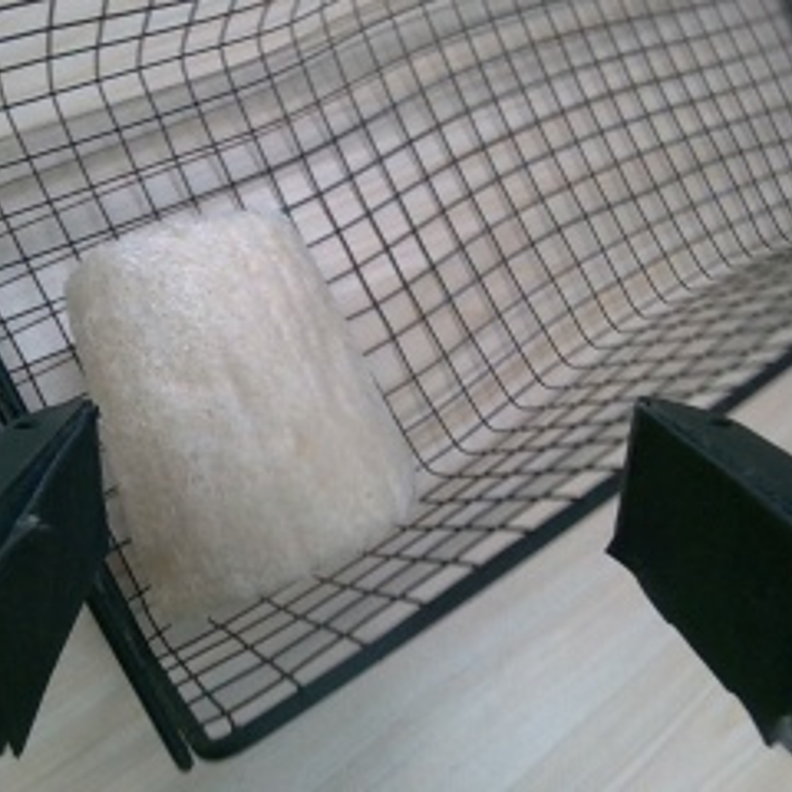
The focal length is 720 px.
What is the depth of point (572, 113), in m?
0.261
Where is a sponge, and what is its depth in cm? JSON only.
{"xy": [255, 453], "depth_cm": 13.9}
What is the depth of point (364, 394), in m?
0.152
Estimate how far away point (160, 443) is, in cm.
14.0
